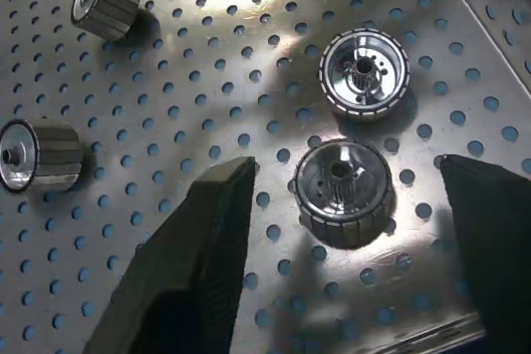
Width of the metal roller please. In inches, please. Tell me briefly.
It measures about 1.4 inches.

